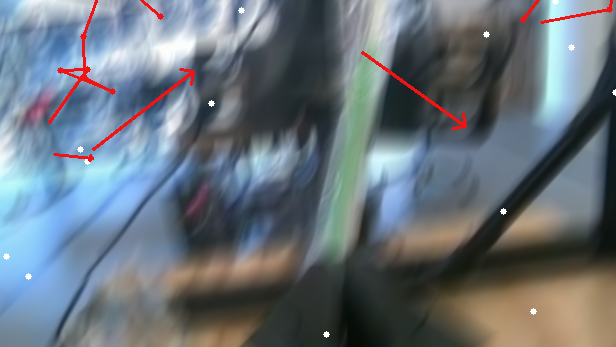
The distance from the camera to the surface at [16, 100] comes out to 13.1ft.
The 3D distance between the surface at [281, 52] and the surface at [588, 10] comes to 13.7ft.
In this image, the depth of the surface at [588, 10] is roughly 11.8ft.
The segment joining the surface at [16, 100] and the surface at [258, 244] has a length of 10.4ft.
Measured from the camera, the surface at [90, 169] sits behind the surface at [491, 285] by 11.6ft.
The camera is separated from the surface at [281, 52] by 0.9ft.
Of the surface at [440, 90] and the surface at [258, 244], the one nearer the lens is the surface at [440, 90].
